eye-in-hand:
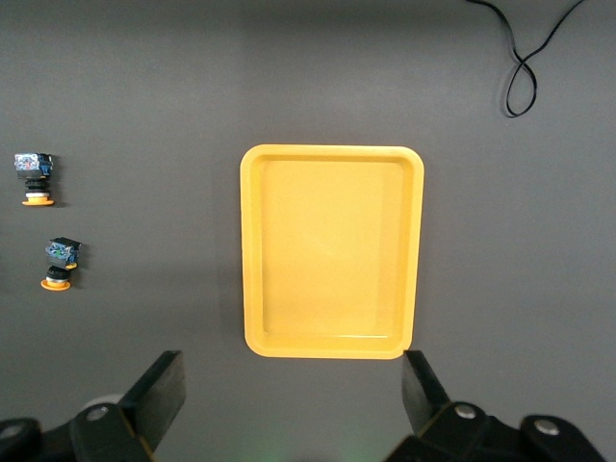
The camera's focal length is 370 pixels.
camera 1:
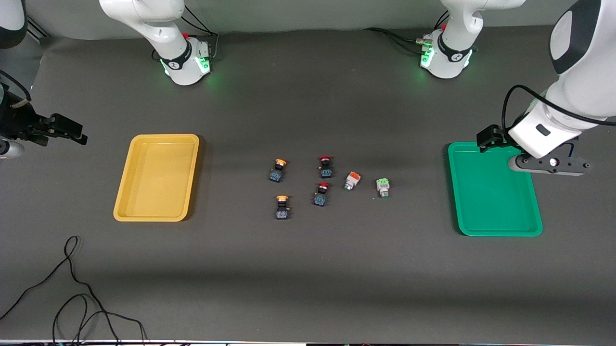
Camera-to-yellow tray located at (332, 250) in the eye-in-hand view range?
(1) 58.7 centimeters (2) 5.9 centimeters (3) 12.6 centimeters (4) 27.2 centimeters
(1) 58.7 centimeters
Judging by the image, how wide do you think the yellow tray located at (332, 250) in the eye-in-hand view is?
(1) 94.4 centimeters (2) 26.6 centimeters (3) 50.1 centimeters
(2) 26.6 centimeters
